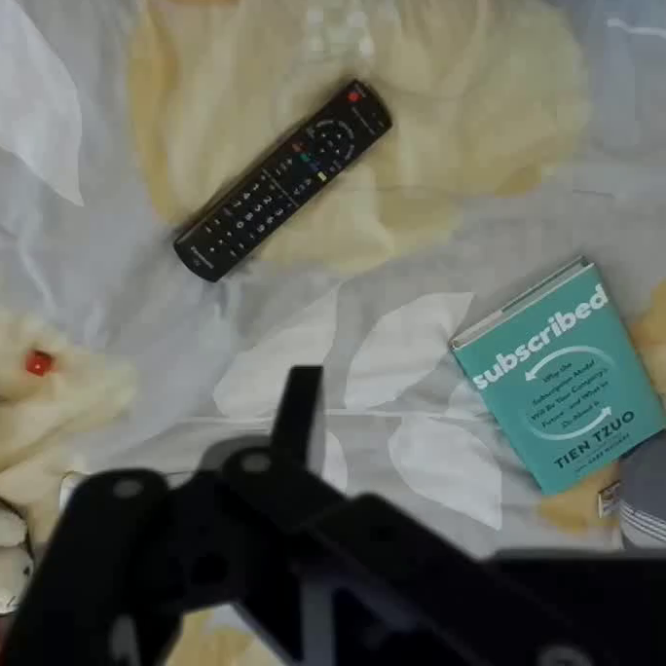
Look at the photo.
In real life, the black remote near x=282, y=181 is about 21.5 cm long.
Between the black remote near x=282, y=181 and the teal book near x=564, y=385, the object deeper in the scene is the teal book.
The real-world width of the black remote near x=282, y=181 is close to 5.3 cm.
